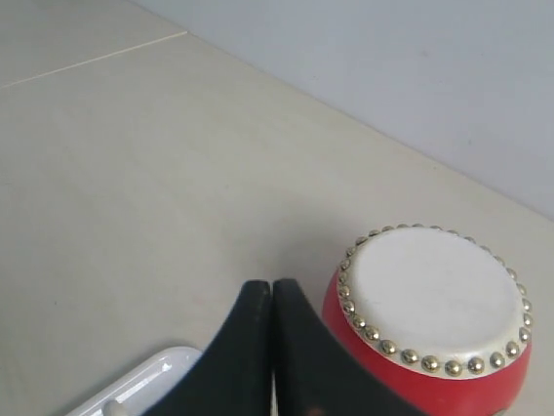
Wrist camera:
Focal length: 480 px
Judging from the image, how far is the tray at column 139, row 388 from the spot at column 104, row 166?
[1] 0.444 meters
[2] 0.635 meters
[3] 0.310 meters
3
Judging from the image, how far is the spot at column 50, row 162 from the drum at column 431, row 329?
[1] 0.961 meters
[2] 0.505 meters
2
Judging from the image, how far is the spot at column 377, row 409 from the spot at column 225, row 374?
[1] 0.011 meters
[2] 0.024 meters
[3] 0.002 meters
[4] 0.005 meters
2
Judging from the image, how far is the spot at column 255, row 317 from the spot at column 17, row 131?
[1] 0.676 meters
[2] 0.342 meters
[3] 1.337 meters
1
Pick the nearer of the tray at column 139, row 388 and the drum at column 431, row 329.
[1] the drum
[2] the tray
1
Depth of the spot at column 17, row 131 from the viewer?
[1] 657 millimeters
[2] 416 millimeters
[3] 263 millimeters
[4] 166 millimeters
1
